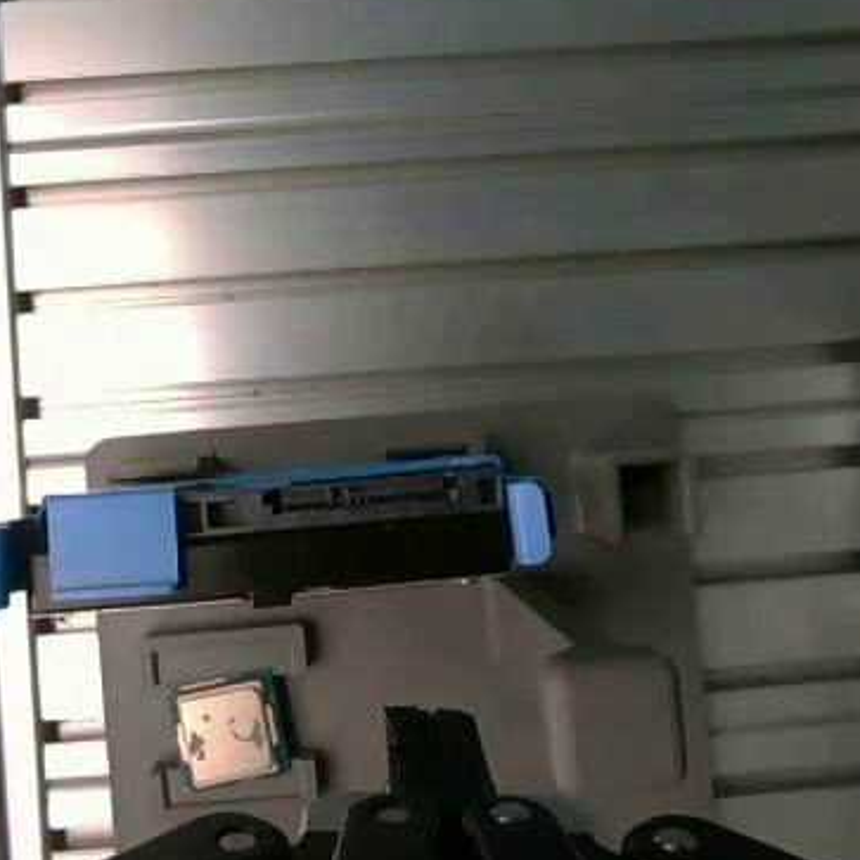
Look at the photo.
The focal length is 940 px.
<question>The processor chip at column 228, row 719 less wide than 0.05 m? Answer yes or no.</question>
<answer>Yes</answer>
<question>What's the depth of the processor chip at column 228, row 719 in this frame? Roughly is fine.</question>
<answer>0.33 m.</answer>
